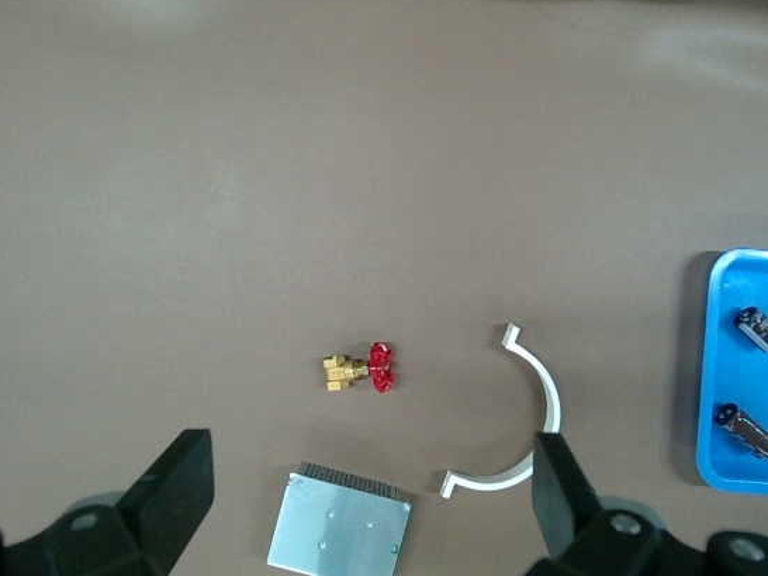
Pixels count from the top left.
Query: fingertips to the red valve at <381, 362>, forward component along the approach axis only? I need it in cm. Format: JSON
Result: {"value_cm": 39.0}
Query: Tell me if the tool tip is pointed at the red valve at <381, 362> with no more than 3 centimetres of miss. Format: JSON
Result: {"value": false}
